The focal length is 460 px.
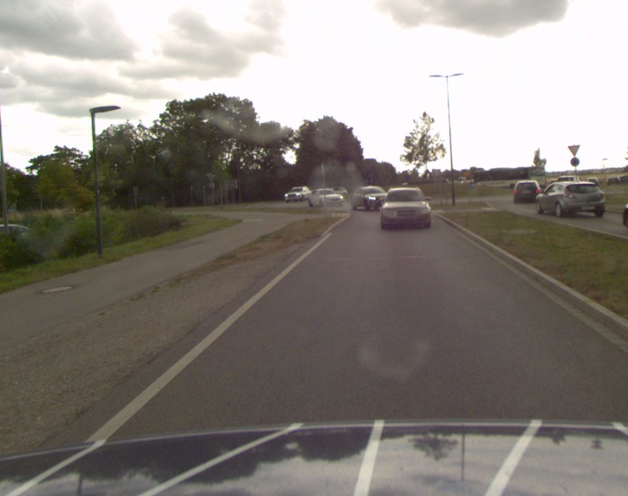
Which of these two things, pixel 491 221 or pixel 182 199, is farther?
pixel 182 199

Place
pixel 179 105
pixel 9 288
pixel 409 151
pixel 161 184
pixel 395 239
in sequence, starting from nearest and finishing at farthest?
pixel 9 288 < pixel 395 239 < pixel 409 151 < pixel 179 105 < pixel 161 184

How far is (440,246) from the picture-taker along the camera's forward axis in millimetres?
11630

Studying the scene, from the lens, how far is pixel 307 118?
74435 millimetres

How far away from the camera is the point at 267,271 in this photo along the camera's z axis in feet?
33.5

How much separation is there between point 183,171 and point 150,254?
52.2 meters

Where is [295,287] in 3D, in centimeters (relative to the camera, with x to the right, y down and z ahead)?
(-26, 62, 795)

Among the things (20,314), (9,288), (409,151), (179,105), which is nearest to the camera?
(20,314)

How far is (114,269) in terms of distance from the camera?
12.2 m

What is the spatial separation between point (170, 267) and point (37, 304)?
10.3ft

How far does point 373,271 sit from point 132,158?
3125 inches

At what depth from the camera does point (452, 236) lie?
537 inches

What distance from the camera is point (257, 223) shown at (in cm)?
2413

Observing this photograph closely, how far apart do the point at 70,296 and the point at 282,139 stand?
69.6m

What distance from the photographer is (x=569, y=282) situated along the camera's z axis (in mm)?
5857

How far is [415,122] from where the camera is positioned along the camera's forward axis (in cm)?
4812

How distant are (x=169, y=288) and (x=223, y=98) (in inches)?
2470

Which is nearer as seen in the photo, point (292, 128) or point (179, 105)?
point (179, 105)

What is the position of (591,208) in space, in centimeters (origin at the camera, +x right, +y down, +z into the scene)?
(1046, -142, 1617)

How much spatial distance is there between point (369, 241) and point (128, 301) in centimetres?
712

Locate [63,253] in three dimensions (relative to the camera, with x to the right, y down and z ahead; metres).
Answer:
(-8.23, 0.05, 17.11)

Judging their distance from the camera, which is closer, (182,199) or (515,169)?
(515,169)

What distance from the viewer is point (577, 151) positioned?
86.5 ft
